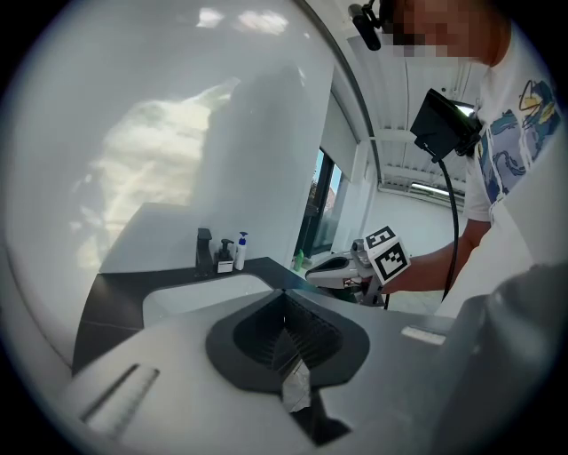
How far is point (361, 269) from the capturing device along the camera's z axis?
0.21m

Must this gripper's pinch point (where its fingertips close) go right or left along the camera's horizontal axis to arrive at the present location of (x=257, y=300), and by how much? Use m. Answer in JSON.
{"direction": "left", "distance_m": 0.026}

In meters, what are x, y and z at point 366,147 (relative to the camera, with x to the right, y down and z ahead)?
(1.419, -1.319, 1.887)

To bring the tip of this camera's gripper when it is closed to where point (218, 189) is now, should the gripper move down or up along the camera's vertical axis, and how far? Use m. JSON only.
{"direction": "up", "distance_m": 0.196}

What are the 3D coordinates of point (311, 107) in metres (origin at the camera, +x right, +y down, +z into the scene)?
(0.190, -0.790, 0.723)

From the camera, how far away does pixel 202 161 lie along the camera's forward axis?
42.5 cm

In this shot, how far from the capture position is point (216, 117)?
0.40 meters

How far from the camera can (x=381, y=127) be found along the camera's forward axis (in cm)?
163.0

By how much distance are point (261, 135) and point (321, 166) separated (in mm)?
1116

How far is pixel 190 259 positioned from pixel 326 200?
147.5 centimetres

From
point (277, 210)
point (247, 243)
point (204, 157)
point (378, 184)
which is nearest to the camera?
point (204, 157)

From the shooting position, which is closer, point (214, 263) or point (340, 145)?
point (214, 263)

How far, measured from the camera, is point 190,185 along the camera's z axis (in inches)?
16.46

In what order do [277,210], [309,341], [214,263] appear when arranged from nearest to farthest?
[309,341] < [214,263] < [277,210]

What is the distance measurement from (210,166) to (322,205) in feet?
4.39

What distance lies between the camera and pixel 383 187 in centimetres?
334.3

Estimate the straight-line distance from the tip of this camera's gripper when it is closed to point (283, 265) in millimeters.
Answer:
877

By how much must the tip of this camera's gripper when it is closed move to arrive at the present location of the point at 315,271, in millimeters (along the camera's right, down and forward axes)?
(58, 43, 155)

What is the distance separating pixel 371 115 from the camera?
55.14 inches

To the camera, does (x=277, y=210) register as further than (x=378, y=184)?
No

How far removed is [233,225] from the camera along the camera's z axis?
1.943 feet

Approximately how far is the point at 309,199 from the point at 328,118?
92.4cm

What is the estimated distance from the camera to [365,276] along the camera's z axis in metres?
0.20

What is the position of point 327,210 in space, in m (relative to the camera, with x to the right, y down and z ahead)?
(0.637, -0.217, 1.873)

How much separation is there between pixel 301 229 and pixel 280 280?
104.4cm

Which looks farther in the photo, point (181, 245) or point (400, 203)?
point (400, 203)

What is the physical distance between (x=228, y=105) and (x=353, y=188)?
211.8 centimetres
